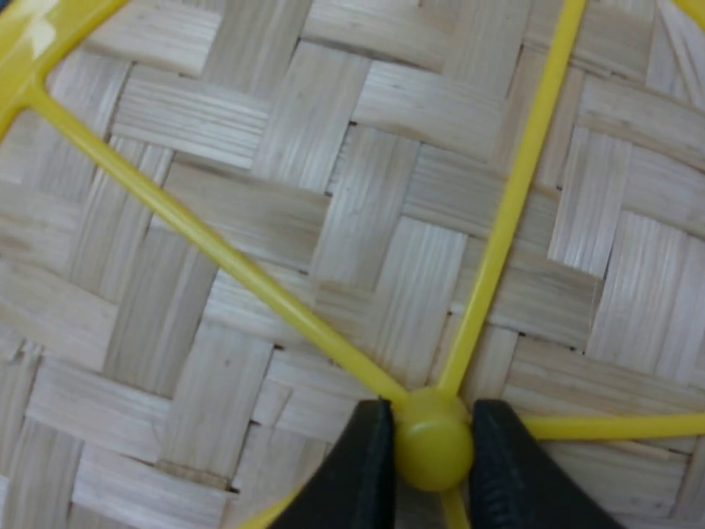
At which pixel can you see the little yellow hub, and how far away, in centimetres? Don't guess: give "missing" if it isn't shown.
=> (433, 450), 10.0 centimetres
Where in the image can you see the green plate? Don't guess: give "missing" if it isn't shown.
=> missing
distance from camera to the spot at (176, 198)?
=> 11.9 centimetres.
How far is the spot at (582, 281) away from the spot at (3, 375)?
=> 10.4 centimetres.
